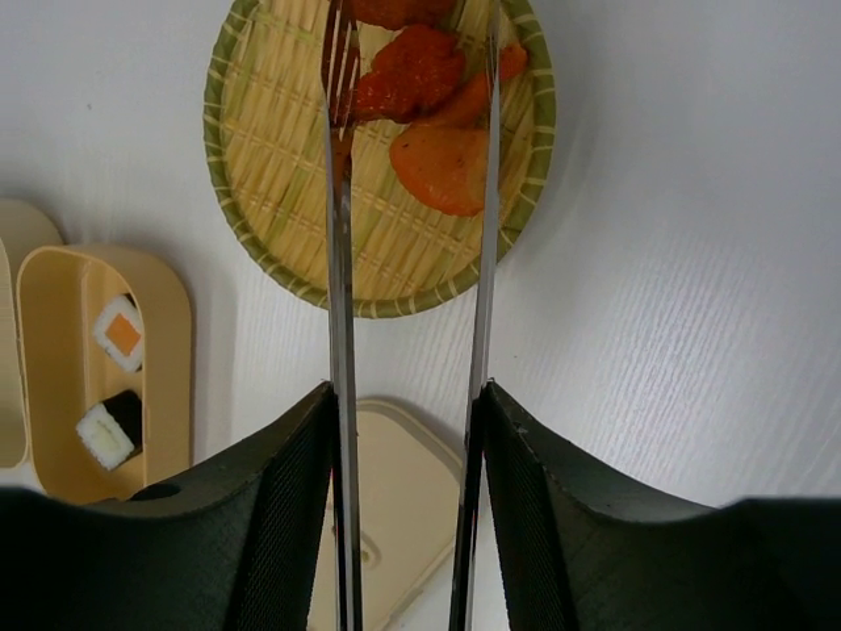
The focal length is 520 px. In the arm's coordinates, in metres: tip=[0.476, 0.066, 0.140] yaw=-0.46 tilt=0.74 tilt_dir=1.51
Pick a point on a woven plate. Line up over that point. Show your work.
Woven plate: pixel (415, 255)
Where the gripper would land: (486, 316)
Gap right in the picture ≈ -0.034 m
Gap up in the picture ≈ 0.029 m
Picture right, in the arm's axes = (cos(yaw), sin(yaw)) = (cos(-0.46), sin(-0.46)) = (0.896, -0.444)
Picture up, in the arm's axes = (-sin(yaw), cos(yaw)) = (0.444, 0.896)
Move = gap right × picture right + gap up × picture up = -0.034 × (0.896, -0.444) + 0.029 × (0.444, 0.896) = (-0.018, 0.041) m
Target = tip + move = (0.476, 0.066) + (-0.018, 0.041) = (0.458, 0.107) m
Distance to move = √((-0.018)² + 0.041²) = 0.045 m
Lined up to begin with (within 0.02 m)? 0.045 ≥ 0.02, so no
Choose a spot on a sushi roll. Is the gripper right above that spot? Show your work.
Sushi roll: pixel (109, 430)
Where the gripper would land: (486, 316)
Gap right in the picture ≈ -0.244 m
Gap up in the picture ≈ -0.092 m
Picture right, in the arm's axes = (cos(yaw), sin(yaw)) = (cos(-0.46), sin(-0.46)) = (0.896, -0.444)
Picture up, in the arm's axes = (-sin(yaw), cos(yaw)) = (0.444, 0.896)
Move = gap right × picture right + gap up × picture up = -0.244 × (0.896, -0.444) + (-0.092) × (0.444, 0.896) = (-0.259, 0.026) m
Target = tip + move = (0.476, 0.066) + (-0.259, 0.026) = (0.217, 0.092) m
Distance to move = √((-0.259)² + 0.026²) = 0.260 m
Lined up (within 0.02 m)? 0.260 ≥ 0.02, so no
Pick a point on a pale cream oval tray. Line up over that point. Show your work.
Pale cream oval tray: pixel (28, 229)
Where the gripper would land: (486, 316)
Gap right in the picture ≈ -0.292 m
Gap up in the picture ≈ 0.037 m
Picture right, in the arm's axes = (cos(yaw), sin(yaw)) = (cos(-0.46), sin(-0.46)) = (0.896, -0.444)
Picture up, in the arm's axes = (-sin(yaw), cos(yaw)) = (0.444, 0.896)
Move = gap right × picture right + gap up × picture up = -0.292 × (0.896, -0.444) + 0.037 × (0.444, 0.896) = (-0.245, 0.163) m
Target = tip + move = (0.476, 0.066) + (-0.245, 0.163) = (0.231, 0.229) m
Distance to move = √((-0.245)² + 0.163²) = 0.294 m
Lined up to begin with (within 0.02 m)? 0.294 ≥ 0.02, so no
